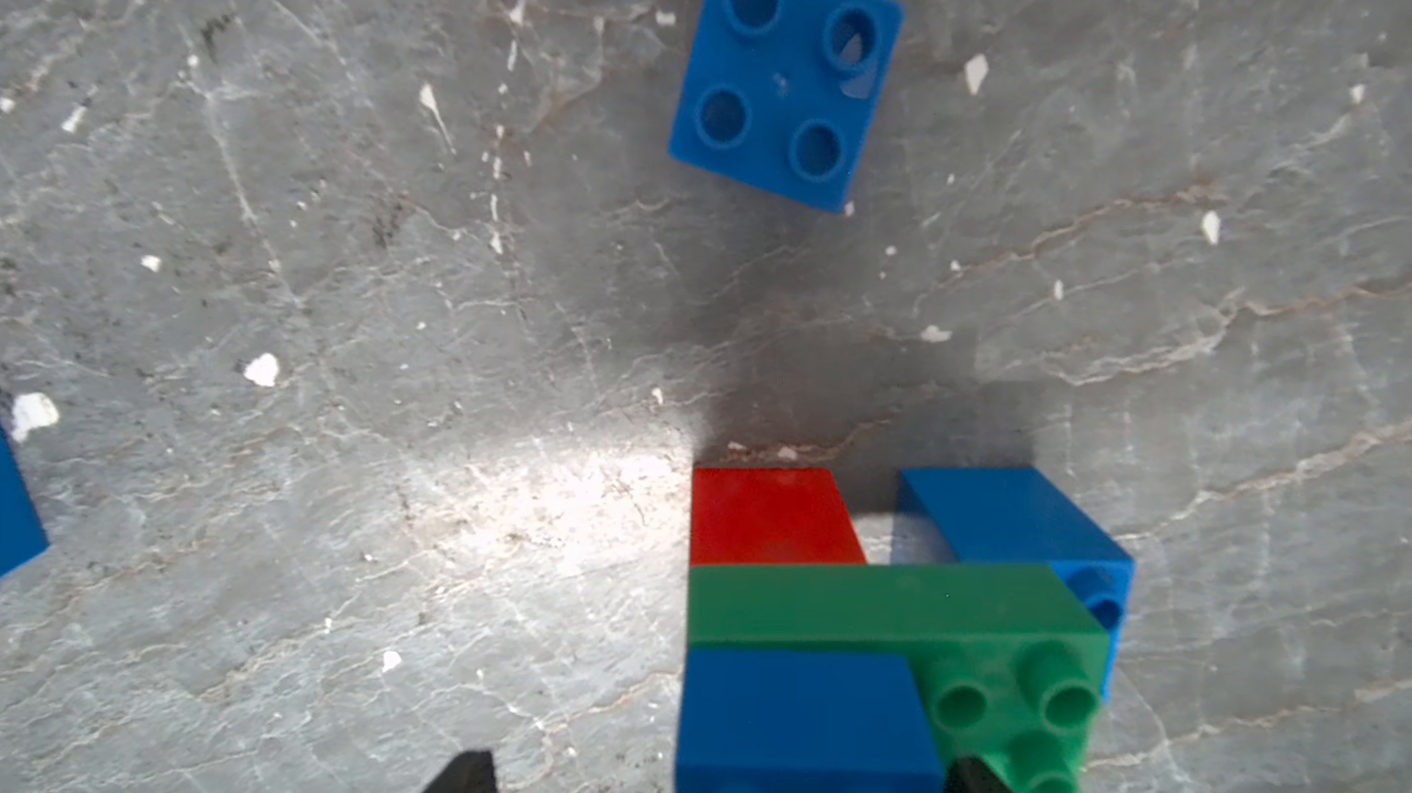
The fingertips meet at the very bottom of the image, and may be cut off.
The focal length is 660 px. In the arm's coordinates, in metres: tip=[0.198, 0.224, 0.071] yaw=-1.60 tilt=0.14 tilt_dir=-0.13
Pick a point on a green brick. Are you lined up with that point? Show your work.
Green brick: at (994, 632)
Spot straight below the gripper: (733, 786)
Gap right in the picture ≈ 0.038 m
Gap up in the picture ≈ 0.021 m
Picture right, in the arm's axes = (cos(yaw), sin(yaw)) = (cos(-1.60), sin(-1.60)) = (-0.029, -1.000)
Picture up, in the arm's axes = (-sin(yaw), cos(yaw)) = (1.000, -0.029)
Move = gap right × picture right + gap up × picture up = 0.038 × (-0.029, -1.000) + 0.021 × (1.000, -0.029) = (0.020, -0.039) m
Target = tip + move = (0.198, 0.224) + (0.020, -0.039) = (0.218, 0.185) m
Distance to move = √(0.020² + (-0.039)²) = 0.044 m
Lined up (within 0.02 m)? 0.044 ≥ 0.02, so no
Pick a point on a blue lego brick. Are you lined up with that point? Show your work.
Blue lego brick: at (793, 43)
Spot straight below the gripper: (733, 786)
Gap right in the picture ≈ 0.010 m
Gap up in the picture ≈ 0.097 m
Picture right, in the arm's axes = (cos(yaw), sin(yaw)) = (cos(-1.60), sin(-1.60)) = (-0.029, -1.000)
Picture up, in the arm's axes = (-sin(yaw), cos(yaw)) = (1.000, -0.029)
Move = gap right × picture right + gap up × picture up = 0.010 × (-0.029, -1.000) + 0.097 × (1.000, -0.029) = (0.097, -0.013) m
Target = tip + move = (0.198, 0.224) + (0.097, -0.013) = (0.295, 0.211) m
Distance to move = √(0.097² + (-0.013)²) = 0.098 m
Lined up (within 0.02 m)? 0.098 ≥ 0.02, so no
